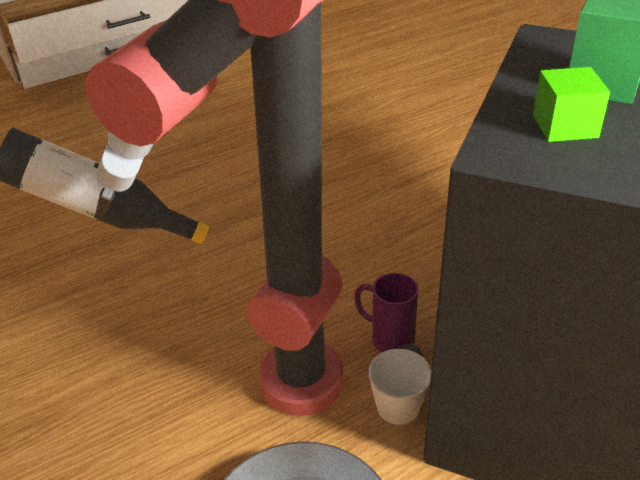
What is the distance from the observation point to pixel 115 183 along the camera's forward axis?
90.9 centimetres

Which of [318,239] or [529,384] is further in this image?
[318,239]

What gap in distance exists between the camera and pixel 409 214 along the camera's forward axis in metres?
1.433

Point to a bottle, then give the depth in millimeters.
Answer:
[83,188], 1019 millimeters

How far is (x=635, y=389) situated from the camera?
781 millimetres

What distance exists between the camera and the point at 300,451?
0.998 metres

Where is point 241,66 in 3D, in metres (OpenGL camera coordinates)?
(-0.204, 0.451, -1.926)

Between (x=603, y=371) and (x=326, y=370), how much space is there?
43.5cm

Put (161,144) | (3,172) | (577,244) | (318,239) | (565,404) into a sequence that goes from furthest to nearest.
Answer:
(161,144) > (3,172) > (318,239) > (565,404) > (577,244)

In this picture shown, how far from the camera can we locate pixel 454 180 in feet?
2.319

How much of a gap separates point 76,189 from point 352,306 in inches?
19.21

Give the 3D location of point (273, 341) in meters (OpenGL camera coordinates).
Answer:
(-0.063, -0.138, -1.006)

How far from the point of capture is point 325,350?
113.2cm

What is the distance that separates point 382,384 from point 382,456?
4.27 inches

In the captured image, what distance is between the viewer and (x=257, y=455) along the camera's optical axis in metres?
0.985

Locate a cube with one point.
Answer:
[570, 103]

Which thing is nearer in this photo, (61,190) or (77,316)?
(61,190)

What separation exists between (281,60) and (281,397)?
0.523 meters

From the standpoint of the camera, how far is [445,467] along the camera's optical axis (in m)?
1.003
